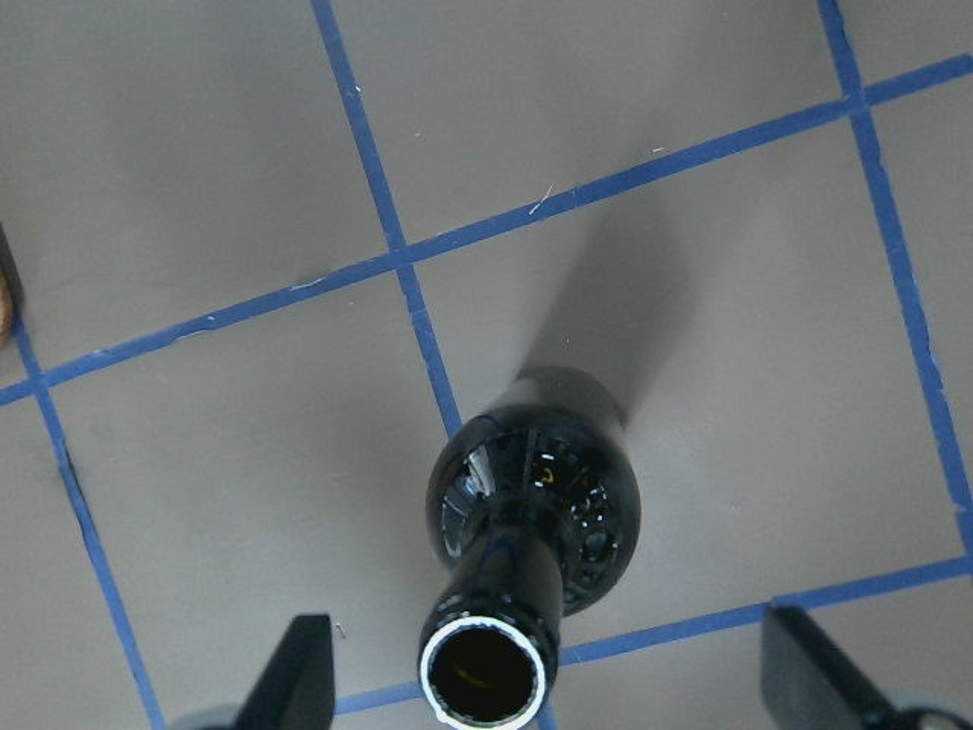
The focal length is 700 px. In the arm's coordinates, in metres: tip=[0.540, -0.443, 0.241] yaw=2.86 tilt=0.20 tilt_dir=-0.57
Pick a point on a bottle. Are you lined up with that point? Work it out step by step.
Bottle: pixel (531, 526)
Where the gripper would land: (546, 615)
Offset right in the image ≈ -0.010 m
Offset up in the image ≈ 0.009 m
Image right, in the arm's axes = (cos(yaw), sin(yaw)) = (cos(2.86), sin(2.86)) = (-0.961, 0.278)
Image up, in the arm's axes = (-sin(yaw), cos(yaw)) = (-0.278, -0.961)
Move = offset right × image right + offset up × image up = -0.010 × (-0.961, 0.278) + 0.009 × (-0.278, -0.961) = (0.007, -0.011) m
Goal = tip + move = (0.540, -0.443) + (0.007, -0.011) = (0.547, -0.454) m
Length of the move = √(0.007² + (-0.011)²) = 0.013 m
Lined up (within 0.02 m)? 0.013 < 0.02, so yes
